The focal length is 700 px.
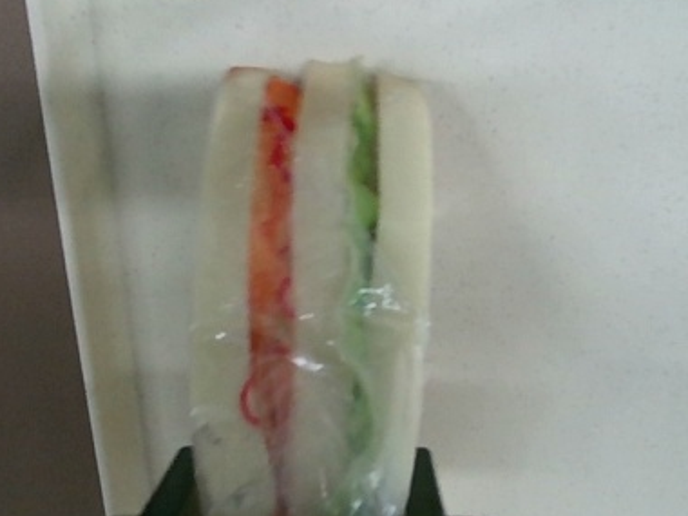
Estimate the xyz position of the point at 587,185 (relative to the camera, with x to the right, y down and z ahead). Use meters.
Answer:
(0.061, -0.018, 0.174)

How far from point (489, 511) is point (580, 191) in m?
0.101

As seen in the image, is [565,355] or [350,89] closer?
[350,89]

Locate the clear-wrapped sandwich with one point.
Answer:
(305,373)

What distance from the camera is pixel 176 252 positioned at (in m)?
0.192

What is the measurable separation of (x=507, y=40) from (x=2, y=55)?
0.420ft

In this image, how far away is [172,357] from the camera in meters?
0.204

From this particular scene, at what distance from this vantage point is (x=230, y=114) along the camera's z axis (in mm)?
154

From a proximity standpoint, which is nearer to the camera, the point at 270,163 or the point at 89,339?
the point at 270,163

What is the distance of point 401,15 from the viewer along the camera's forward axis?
6.51 inches

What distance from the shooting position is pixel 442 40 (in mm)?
166

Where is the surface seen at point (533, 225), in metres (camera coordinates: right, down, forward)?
(0.049, -0.008, 0.179)

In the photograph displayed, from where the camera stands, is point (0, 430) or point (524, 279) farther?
point (0, 430)

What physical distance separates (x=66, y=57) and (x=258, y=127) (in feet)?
0.205

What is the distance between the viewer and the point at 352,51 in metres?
0.169

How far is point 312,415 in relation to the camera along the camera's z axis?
0.421 feet

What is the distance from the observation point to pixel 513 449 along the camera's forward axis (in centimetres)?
20.2

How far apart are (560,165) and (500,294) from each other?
3.7 cm
